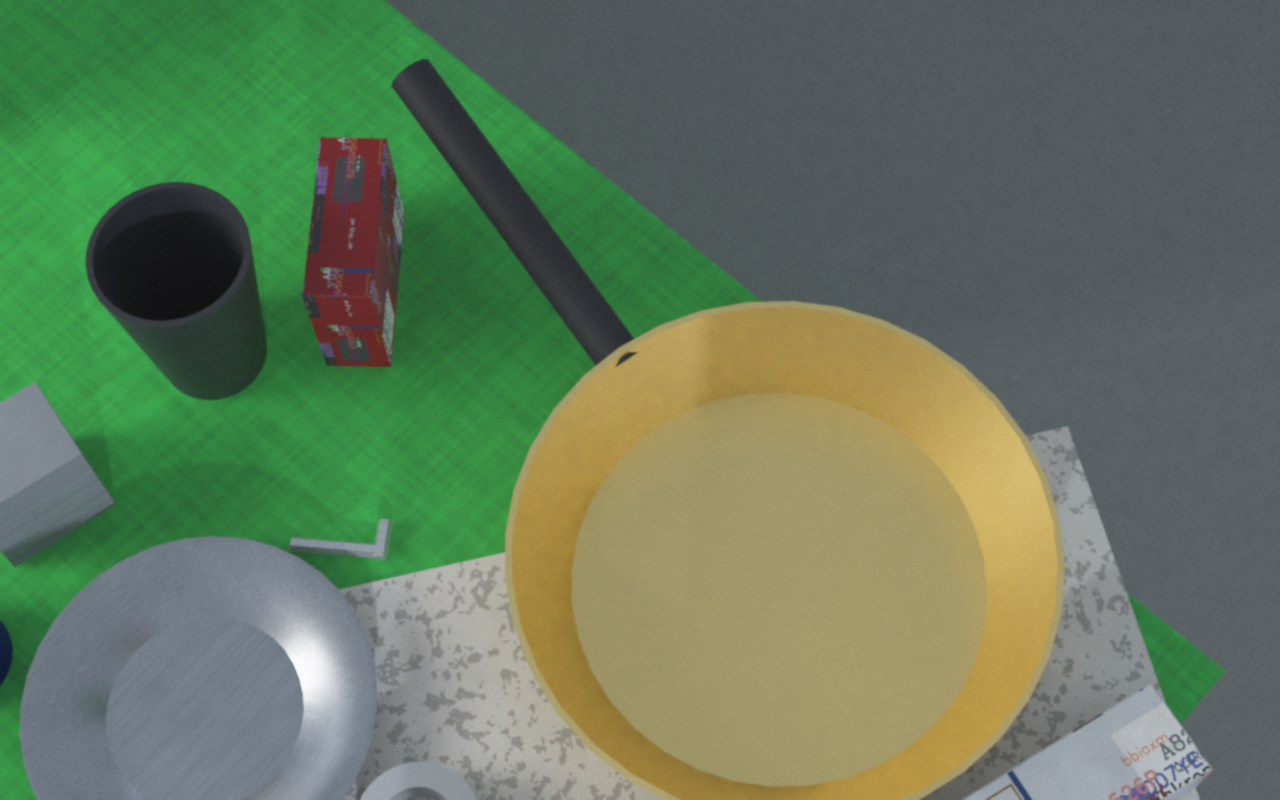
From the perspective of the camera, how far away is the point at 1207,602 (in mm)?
1537

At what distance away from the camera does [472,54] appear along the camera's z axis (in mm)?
1750

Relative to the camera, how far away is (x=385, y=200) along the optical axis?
92.5 cm

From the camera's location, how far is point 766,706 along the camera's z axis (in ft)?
2.89

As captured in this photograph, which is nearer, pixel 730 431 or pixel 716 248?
pixel 730 431

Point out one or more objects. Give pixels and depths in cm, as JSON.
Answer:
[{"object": "cup", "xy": [179, 276], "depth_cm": 93.9}, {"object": "hex key", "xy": [348, 547], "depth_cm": 91.3}]

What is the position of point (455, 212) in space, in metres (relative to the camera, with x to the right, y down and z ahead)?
(-0.090, -0.092, 0.991)

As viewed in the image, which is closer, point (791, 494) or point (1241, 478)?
point (791, 494)

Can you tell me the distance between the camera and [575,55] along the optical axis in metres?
1.75

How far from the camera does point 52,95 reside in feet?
3.35

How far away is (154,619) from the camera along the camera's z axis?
0.90 metres

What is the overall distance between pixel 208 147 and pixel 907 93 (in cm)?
85.8

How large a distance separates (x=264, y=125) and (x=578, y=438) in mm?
247

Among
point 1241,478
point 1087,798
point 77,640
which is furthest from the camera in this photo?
point 1241,478

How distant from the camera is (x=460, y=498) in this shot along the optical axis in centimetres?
92.8

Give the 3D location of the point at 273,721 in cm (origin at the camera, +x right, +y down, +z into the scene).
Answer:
(-16.0, 14.0, 88.0)

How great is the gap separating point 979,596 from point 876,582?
0.05 m

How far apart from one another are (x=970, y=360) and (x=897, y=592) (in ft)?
2.45
